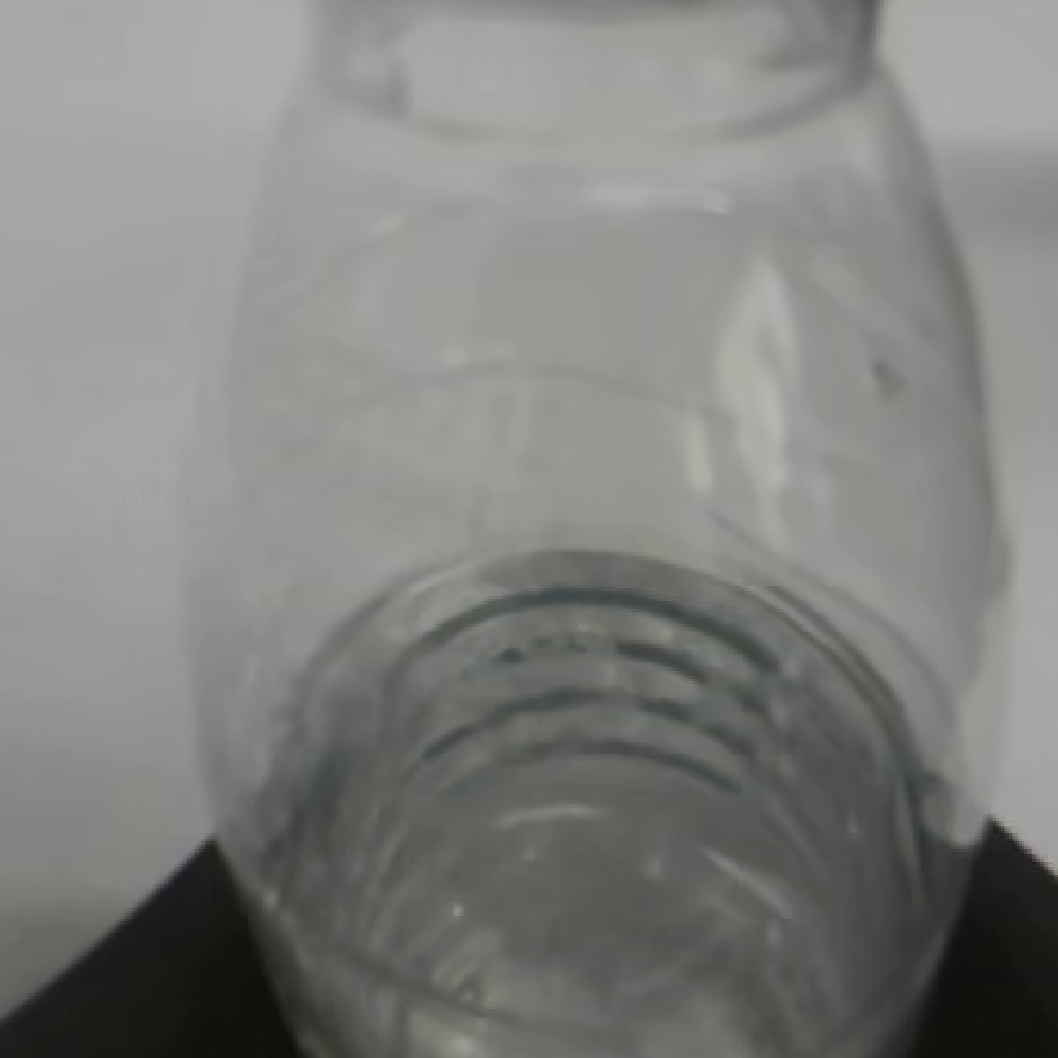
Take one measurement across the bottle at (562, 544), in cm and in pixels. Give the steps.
Real span ≈ 15.7 cm
Opposite edges: (192, 544), (1002, 544)
Span in the image = 1002 − 192 = 810 px
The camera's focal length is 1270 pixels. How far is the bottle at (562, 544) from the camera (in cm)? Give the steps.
Distance = focal length × real span ÷ span in the image = 1270 × 15.7 ÷ 810 = 24.6 cm
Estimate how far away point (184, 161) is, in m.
0.361
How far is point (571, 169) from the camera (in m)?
0.362
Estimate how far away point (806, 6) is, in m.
0.425
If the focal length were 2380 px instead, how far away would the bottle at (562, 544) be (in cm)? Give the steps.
Distance = focal length × real span ÷ span in the image = 2380 × 15.7 ÷ 810 = 46.1 cm
